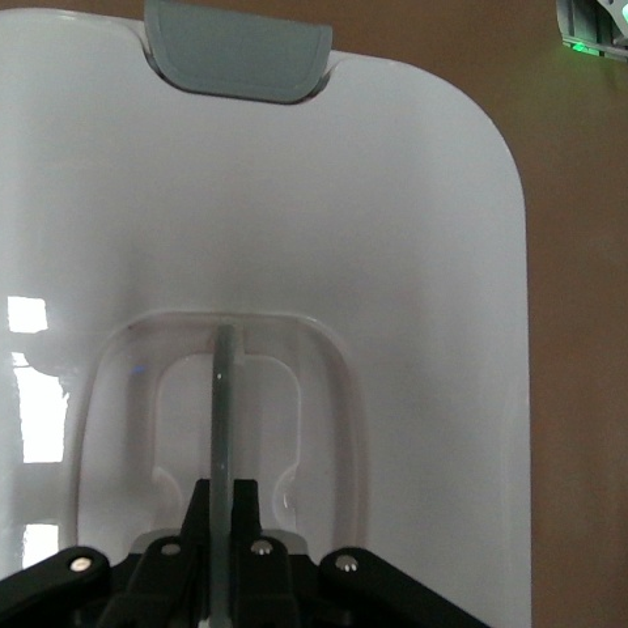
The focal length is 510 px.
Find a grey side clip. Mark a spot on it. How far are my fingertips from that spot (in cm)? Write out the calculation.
Where the fingertips would meet: pixel (226, 511), depth ≈ 16.4 cm
Grey side clip: pixel (208, 51), depth ≈ 19.5 cm
Forward = object depth - fingertip depth = 19.5 - 16.4 = 3.1 cm
Right of the fingertips ≈ -0.9 cm
Down from the fingertips ≈ -16.6 cm
Straight-line distance = √(forward² + right² + down²) = √(3.1² + (-0.9)² + (-16.6)²) = 16.9 cm
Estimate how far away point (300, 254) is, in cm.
20.8
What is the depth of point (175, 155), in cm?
19.7
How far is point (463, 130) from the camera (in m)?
0.211
